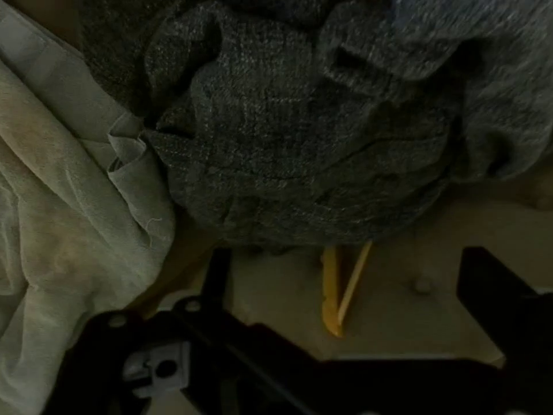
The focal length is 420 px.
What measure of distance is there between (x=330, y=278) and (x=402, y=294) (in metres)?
0.08

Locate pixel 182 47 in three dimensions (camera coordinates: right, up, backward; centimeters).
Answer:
(-7.0, 11.9, -31.4)

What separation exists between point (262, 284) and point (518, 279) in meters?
0.49

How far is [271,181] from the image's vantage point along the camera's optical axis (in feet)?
1.17

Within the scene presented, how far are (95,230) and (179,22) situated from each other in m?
0.37

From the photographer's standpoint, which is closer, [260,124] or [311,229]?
[260,124]

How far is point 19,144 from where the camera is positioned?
48.9 centimetres

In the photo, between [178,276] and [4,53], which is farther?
[178,276]

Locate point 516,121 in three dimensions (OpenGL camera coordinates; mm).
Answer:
(161, 58, -287)

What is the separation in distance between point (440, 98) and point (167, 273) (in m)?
0.52

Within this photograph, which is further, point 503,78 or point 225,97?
point 225,97

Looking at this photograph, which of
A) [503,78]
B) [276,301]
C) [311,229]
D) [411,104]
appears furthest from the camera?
[276,301]

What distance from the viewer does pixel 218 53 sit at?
1.041 feet

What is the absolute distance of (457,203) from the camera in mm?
491

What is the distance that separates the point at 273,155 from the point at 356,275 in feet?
0.70

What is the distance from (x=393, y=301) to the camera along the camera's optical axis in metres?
0.49

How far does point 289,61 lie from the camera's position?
0.29 meters

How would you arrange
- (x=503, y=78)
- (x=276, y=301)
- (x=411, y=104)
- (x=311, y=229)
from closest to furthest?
(x=503, y=78) < (x=411, y=104) < (x=311, y=229) < (x=276, y=301)

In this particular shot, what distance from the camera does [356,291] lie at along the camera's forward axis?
1.682 ft

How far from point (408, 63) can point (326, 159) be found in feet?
0.34

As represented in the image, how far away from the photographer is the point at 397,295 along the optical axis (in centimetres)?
49.5

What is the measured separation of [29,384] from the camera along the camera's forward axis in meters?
0.59

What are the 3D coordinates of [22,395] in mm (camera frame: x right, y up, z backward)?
(-367, -271, -602)
